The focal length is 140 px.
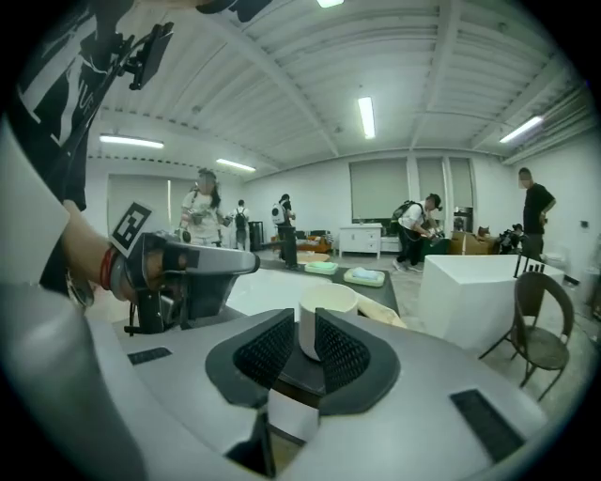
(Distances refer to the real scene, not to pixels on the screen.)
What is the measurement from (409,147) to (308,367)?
4.25 meters

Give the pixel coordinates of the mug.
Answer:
(327,303)

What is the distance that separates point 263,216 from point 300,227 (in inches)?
58.06

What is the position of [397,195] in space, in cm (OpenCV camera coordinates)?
(250.1, -113.8, 318.1)

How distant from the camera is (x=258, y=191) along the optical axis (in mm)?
4857

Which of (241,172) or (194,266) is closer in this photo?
(194,266)

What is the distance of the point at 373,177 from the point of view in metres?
3.35

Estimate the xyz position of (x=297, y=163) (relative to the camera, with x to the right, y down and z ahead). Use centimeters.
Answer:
(-11.7, -229.4, 399.0)

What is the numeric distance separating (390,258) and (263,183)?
4538 mm

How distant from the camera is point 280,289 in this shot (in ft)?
1.47

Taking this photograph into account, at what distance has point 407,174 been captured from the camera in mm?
2969

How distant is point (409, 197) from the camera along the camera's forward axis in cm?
300.2

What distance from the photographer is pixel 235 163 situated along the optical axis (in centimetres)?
313.2

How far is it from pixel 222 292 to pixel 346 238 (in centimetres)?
337.4

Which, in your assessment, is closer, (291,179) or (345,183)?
(345,183)

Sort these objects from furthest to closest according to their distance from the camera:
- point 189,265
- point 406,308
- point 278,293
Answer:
point 406,308 > point 278,293 > point 189,265

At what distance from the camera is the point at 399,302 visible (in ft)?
4.51

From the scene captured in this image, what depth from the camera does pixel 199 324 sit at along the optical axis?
246mm
